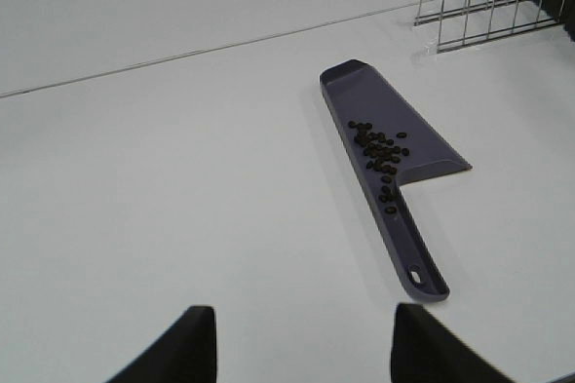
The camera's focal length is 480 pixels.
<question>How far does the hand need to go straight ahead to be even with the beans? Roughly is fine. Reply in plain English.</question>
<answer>Measured along the approach axis, the fingertips are short of the beans by 0.40 meters.</answer>
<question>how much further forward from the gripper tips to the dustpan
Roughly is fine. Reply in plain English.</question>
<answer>The forward distance from the fingertips along the gripper's pointing direction to the dustpan is 0.40 meters.</answer>
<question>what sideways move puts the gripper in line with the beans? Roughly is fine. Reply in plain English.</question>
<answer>Laterally, the beans lie away from the gripper tips by 0.09 meters to the right.</answer>
